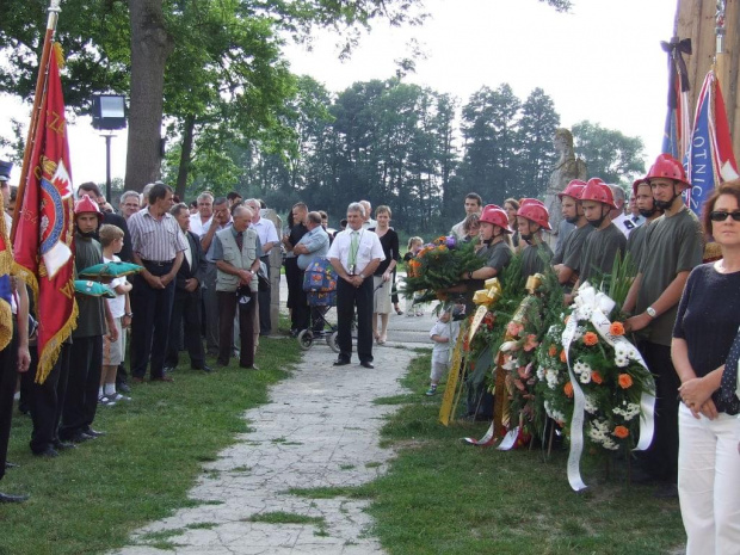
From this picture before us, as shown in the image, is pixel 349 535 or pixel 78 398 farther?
pixel 78 398

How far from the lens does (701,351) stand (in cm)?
466

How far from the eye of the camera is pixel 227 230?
1324cm

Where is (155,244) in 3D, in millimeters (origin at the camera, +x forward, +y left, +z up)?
(11703, 2486, 388)

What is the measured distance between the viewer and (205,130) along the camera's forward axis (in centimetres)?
4069

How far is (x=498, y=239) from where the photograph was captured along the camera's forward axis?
32.5ft

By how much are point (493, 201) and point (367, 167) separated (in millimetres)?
10472

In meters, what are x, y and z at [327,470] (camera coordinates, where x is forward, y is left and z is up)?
(7.83, 0.33, -1.50)

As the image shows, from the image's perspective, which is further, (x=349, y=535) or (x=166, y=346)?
(x=166, y=346)

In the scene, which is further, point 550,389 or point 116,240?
point 116,240

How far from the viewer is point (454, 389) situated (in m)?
9.62

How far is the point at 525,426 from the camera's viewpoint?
7.99m

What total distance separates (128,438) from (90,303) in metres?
1.22

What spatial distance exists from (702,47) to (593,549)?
575 cm

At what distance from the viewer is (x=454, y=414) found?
9.85 meters

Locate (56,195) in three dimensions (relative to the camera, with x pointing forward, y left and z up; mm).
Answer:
(7871, 2446, 643)

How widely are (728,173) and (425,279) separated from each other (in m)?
2.97

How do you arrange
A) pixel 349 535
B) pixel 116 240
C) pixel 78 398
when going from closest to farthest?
pixel 349 535, pixel 78 398, pixel 116 240

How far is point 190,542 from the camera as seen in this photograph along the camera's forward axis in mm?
5789

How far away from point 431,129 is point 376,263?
2605 inches

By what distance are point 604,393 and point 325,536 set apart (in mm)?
2135

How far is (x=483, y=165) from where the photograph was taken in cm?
7550

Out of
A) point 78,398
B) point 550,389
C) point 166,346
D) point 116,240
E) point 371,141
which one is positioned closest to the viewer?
point 550,389
